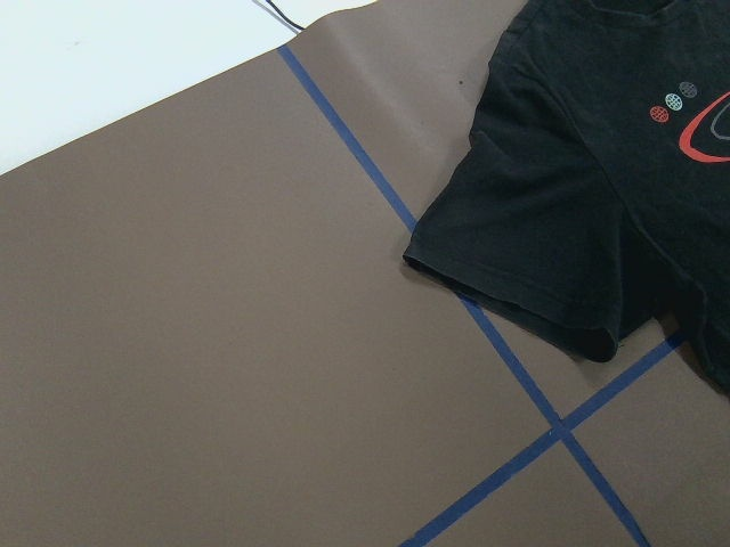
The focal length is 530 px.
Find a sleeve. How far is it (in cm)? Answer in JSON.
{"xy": [528, 234], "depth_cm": 43.6}
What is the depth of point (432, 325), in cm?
40.9
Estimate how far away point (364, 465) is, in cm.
37.4
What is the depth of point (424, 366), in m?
0.399
